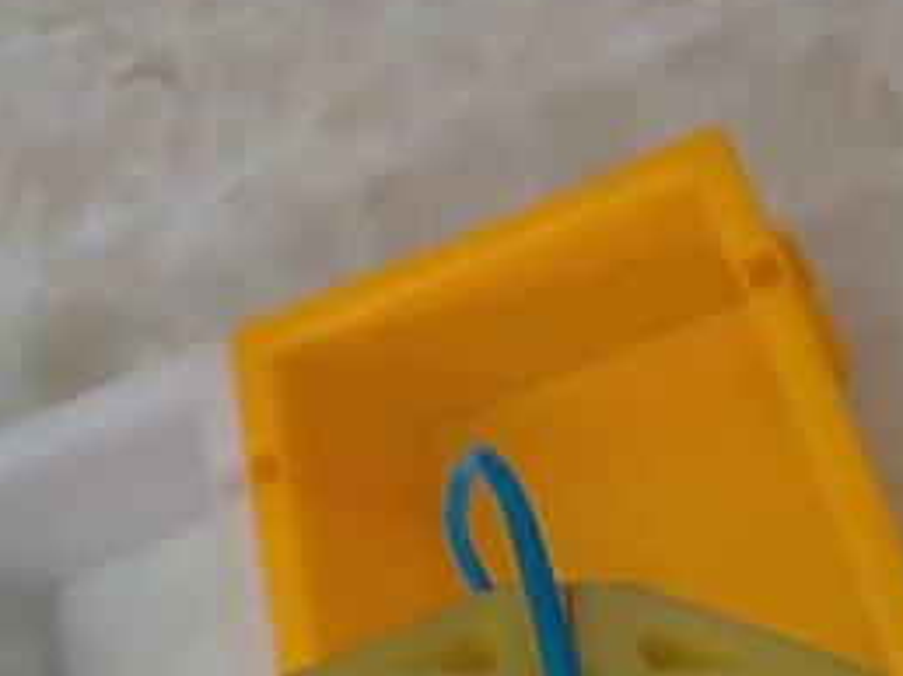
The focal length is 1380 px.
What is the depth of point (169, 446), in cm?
32.9
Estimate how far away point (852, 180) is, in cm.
35.5
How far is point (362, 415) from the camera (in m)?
0.329
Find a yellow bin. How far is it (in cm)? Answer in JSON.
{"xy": [628, 338], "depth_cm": 34.6}
